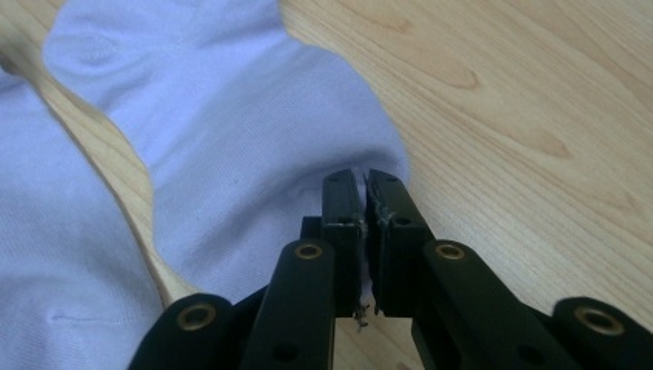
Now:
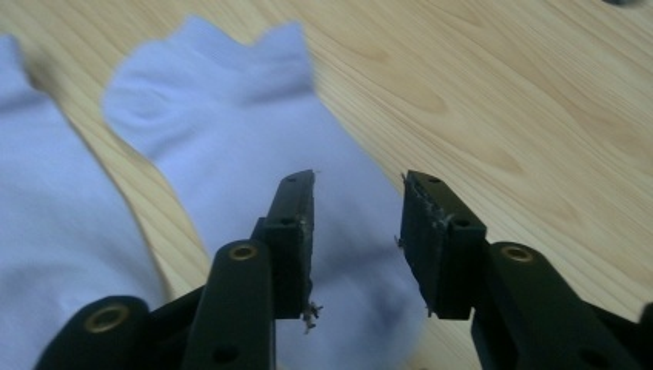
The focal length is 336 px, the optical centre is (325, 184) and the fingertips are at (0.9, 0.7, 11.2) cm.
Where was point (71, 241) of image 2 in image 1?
[54, 248]
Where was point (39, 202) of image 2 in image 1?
[19, 204]
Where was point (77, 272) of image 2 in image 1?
[62, 284]
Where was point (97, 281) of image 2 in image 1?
[85, 294]
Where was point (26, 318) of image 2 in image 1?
[8, 337]
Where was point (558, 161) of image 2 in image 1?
[613, 142]
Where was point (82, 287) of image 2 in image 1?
[68, 301]
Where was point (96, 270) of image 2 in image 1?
[82, 281]
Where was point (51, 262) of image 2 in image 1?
[32, 275]
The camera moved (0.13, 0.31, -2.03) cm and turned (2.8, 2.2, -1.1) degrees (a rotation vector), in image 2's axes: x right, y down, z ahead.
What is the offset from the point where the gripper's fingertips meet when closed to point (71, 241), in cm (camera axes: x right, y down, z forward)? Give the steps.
In image 1: (54, 248)
Lens distortion: small
Without the rotation = (54, 248) rotated by (-2.8, -2.2, 1.1) degrees = (28, 262)
Parallax in x = 28 - 71 = -43 px
Pixels from centre = 28 - 325 = -297 px
Depth = (focal length * move right - pixels from centre * move ahead) / parallax = (336 * 0.13 - (-297) * (-2.03)) / (-43) = (43.68 - 602.91) / (-43) = -559.23 / (-43) = 13.0 cm
Right of the camera ≈ -10.0 cm
Down from the camera ≈ 2.2 cm
From the fingertips = (right, down, depth) - fingertips = (-10.0, 2.2, 13.0) - (0.9, 0.7, 11.2) = (-10.9, 1.5, 1.8) cm
Between the fingers? no
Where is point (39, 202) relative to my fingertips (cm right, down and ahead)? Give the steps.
In image 1: (19, 204)
Lens distortion: small
Without the rotation = (19, 204) rotated by (-2.8, -2.2, 1.1) degrees = (-7, 215)
Parallax in x = -7 - 39 = -46 px
Pixels from centre = -7 - 325 = -332 px
Depth = (focal length * move right - pixels from centre * move ahead) / parallax = (336 * 0.13 - (-332) * (-2.03)) / (-46) = (43.68 - 673.96) / (-46) = -630.28 / (-46) = 13.7 cm
Right of the camera = (x - centre x) * depth / focal length = (39 - 325) * 13.7 / 336 = -11.7 cm
Down from the camera = (y - centre y) * depth / focal length = (202 - 184) * 13.7 / 336 = 0.7 cm
From the fingertips = (right, down, depth) - fingertips = (-11.7, 0.7, 13.7) - (0.9, 0.7, 11.2) = (-12.6, 0.0, 2.5) cm
Between the fingers? no
